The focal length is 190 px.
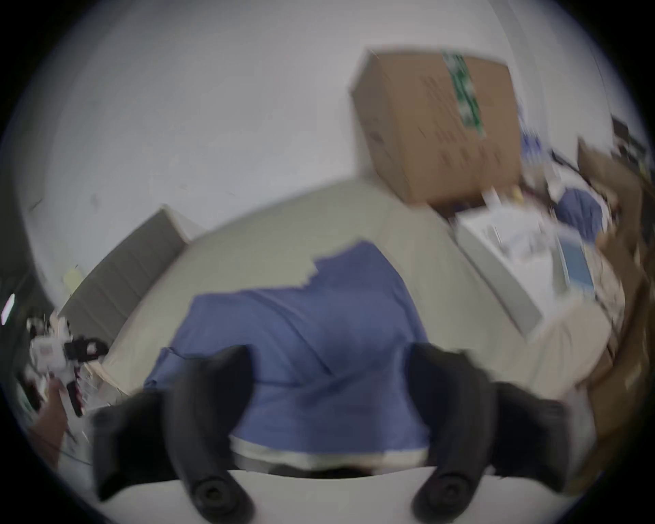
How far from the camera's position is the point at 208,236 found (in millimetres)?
1168

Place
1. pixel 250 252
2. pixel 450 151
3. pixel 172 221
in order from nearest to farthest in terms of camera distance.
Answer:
pixel 450 151, pixel 250 252, pixel 172 221

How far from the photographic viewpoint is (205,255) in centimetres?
88.3

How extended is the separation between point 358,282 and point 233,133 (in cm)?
114.5

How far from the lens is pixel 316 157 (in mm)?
1030

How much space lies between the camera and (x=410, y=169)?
51.4cm

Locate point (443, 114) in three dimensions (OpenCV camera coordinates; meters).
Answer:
(0.342, -0.436, 0.392)

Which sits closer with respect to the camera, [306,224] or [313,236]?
[313,236]

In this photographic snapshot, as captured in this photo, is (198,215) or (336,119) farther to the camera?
(198,215)

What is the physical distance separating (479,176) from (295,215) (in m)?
0.766

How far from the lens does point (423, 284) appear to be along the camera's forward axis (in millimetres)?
355

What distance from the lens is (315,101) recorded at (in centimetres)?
82.8

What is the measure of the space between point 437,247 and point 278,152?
1.008m

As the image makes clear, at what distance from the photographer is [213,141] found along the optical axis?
0.924 metres

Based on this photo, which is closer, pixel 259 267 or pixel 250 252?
pixel 259 267

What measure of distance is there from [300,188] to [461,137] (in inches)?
36.56

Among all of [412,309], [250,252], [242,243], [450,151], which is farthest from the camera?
[242,243]

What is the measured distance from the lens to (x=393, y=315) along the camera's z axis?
12.34 inches

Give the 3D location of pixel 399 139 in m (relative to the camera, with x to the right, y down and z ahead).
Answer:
(0.210, -0.355, 0.463)

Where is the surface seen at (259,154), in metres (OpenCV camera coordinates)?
(-0.409, -0.647, 1.007)

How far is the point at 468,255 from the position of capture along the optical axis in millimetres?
349

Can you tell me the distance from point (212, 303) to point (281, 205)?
2.437 ft

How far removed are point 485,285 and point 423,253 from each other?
0.164m
